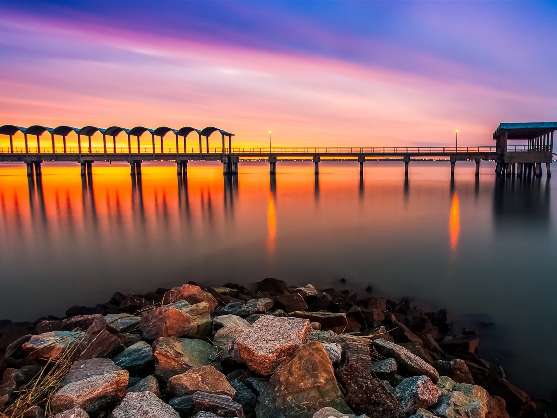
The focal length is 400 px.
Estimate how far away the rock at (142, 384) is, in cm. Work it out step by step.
Edge pixels: (126, 390), (160, 394)
Physical span ≈ 36.4 cm
Span in pixels = sqrt((160 - 126)^2 + (394 - 390)^2) = 34 px
Depth = focal length * physical span / span in pixels = 400 * 36.4 / 34 = 428.2 cm
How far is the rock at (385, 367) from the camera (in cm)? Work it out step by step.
Edge pixels: (371, 368), (397, 368)
Physical span ≈ 30.9 cm
Span in pixels = 397 - 371 = 26 px
Depth = focal length * physical span / span in pixels = 400 * 30.9 / 26 = 475.4 cm
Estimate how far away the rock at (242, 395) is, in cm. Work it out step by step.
Edge pixels: (230, 381), (254, 410)
Physical span ≈ 40.5 cm
Span in pixels = sqrt((254 - 230)^2 + (410 - 381)^2) = 38 px
Depth = focal length * physical span / span in pixels = 400 * 40.5 / 38 = 426.3 cm
